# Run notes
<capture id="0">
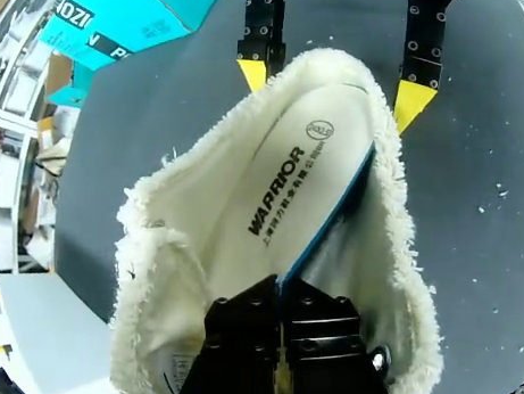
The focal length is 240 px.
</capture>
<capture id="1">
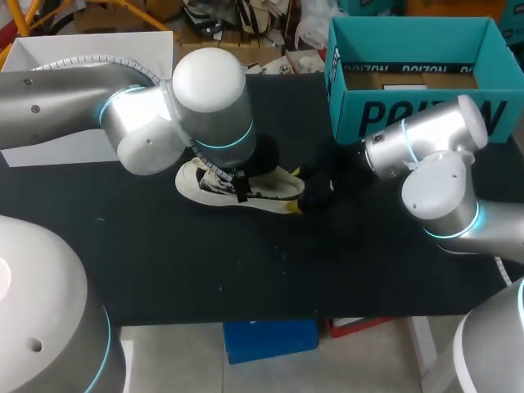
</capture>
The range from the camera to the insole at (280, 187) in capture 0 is 4.6 inches.
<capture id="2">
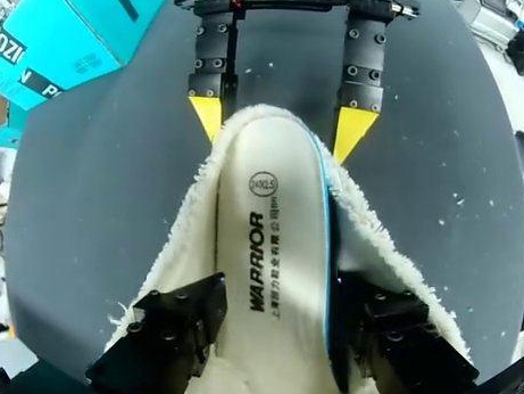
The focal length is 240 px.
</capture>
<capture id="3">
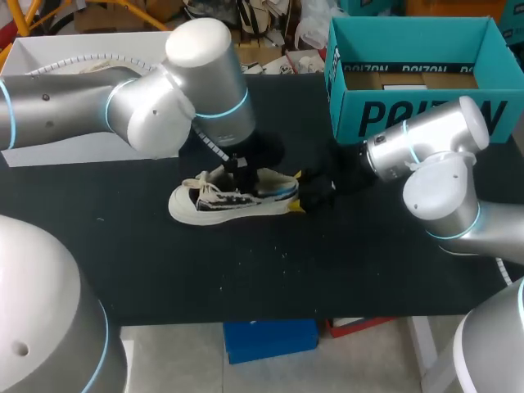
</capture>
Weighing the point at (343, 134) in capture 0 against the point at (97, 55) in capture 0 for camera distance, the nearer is the point at (343, 134) in capture 0.
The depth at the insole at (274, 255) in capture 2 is 4.0 inches.
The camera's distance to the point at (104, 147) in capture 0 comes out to 9.7 inches.
